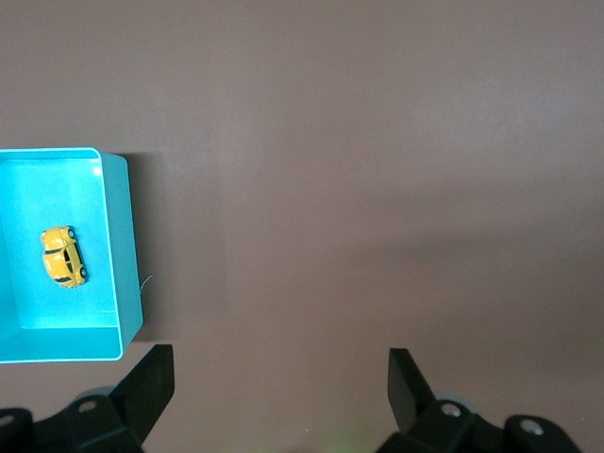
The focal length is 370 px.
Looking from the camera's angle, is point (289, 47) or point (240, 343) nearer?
point (289, 47)

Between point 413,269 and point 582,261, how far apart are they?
1.027 ft

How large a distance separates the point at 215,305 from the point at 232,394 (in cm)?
17.8

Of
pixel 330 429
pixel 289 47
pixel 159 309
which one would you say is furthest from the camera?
pixel 330 429

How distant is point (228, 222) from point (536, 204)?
0.544 metres

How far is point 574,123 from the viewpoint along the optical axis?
2.048ft

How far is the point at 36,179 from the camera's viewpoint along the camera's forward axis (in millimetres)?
617

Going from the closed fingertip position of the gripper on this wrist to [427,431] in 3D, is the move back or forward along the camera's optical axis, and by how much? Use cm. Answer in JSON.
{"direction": "back", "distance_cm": 6.9}

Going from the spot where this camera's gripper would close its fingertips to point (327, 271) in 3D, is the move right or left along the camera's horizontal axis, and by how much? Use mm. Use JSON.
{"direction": "right", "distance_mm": 51}

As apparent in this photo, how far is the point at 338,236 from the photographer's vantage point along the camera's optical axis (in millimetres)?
643

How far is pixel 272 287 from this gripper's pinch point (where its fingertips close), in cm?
49.3

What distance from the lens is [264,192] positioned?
2.060ft

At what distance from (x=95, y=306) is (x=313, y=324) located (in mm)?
394

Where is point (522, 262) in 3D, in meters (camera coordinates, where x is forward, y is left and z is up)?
(0.660, -0.395, -0.059)

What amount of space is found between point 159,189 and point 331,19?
39.9 centimetres

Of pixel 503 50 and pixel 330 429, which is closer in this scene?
pixel 503 50

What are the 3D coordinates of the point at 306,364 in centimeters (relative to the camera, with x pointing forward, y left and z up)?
(67.8, -0.2, -24.9)

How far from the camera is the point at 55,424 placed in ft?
0.341

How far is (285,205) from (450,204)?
28.9 centimetres

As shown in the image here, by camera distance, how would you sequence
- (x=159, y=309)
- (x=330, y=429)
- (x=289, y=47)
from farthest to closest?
(x=330, y=429) > (x=159, y=309) > (x=289, y=47)

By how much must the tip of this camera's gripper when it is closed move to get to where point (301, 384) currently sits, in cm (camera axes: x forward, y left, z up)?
(51.9, -0.4, -22.6)

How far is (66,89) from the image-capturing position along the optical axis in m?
0.593

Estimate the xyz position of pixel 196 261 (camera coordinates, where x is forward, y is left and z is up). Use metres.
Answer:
(0.643, 0.190, -0.055)

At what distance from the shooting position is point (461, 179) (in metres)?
0.634

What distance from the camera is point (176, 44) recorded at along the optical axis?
0.587 metres

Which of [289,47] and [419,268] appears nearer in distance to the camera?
[289,47]

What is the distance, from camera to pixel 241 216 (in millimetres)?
633
